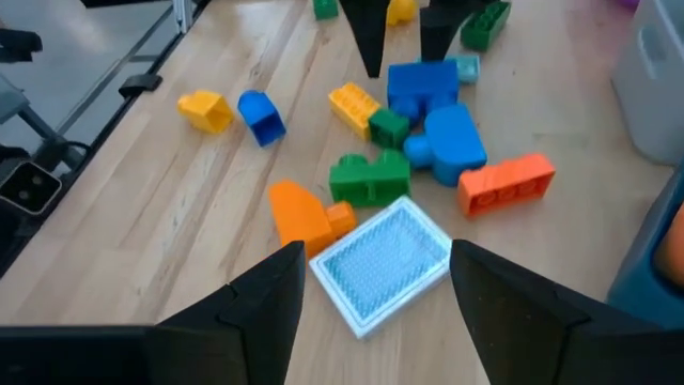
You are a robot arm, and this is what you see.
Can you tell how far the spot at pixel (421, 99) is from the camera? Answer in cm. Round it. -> 32 cm.
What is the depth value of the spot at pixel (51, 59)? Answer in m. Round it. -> Somewhere near 2.42 m.
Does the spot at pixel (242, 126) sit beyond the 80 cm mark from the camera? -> no
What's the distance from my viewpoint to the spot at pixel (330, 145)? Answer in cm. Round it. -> Around 34 cm.
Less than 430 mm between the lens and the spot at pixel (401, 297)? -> yes
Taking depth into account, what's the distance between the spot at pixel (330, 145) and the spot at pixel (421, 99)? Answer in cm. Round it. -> They're about 9 cm apart.
